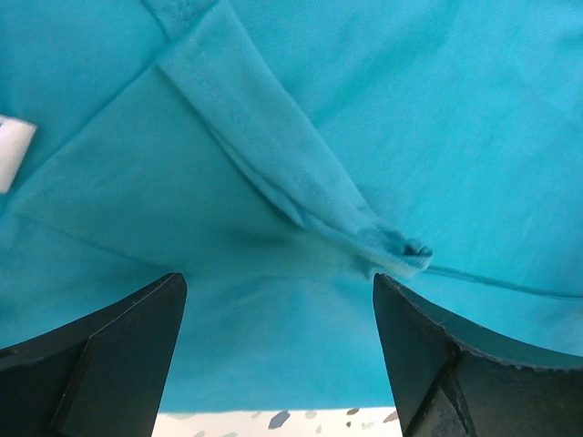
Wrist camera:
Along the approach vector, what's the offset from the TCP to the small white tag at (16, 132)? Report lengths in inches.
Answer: 0.9in
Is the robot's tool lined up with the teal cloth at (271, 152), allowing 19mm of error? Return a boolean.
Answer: False
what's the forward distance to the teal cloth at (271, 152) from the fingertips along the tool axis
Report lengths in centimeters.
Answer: 4.7cm
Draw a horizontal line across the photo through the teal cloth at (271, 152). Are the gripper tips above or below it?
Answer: Below
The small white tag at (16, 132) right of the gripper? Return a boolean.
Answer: False
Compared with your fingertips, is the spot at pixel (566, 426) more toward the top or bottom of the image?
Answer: Bottom
